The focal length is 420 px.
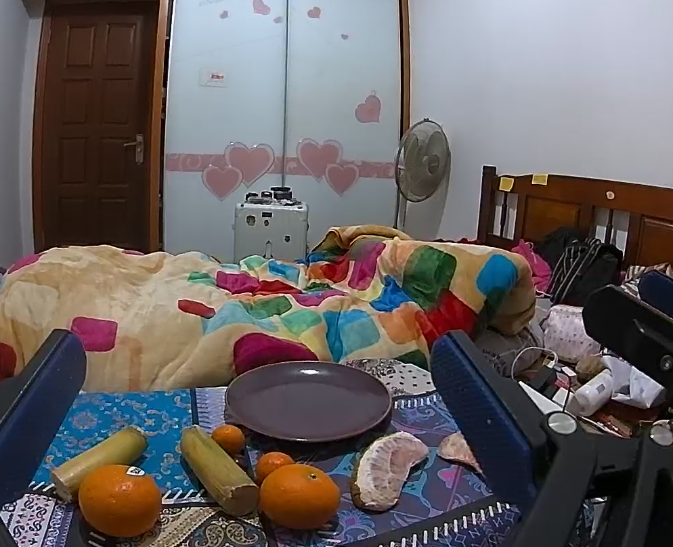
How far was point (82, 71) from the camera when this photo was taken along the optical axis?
2.177 meters

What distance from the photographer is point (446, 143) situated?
2.074m

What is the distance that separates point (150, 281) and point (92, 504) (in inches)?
33.18

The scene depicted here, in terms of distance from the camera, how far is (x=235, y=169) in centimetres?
220.8

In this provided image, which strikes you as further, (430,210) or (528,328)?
(430,210)

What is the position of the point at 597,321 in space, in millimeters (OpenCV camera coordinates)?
(92, 20, 125)

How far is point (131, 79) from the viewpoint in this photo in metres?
2.322

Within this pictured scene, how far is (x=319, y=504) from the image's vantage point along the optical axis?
285 millimetres

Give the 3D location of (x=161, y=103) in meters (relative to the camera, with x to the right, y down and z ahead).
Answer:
(-0.913, -0.894, 1.932)

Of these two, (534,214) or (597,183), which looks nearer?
(597,183)

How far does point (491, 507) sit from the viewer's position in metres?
0.318

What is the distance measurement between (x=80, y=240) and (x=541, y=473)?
9.831 ft

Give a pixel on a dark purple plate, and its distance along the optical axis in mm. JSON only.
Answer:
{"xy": [309, 399], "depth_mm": 505}

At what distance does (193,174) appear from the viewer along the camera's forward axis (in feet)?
6.998

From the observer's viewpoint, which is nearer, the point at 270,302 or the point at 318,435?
the point at 318,435

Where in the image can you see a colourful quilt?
(258, 307)

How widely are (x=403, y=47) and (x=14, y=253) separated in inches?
115.46

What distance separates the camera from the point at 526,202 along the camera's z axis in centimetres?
166.8

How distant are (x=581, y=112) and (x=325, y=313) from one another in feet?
4.281
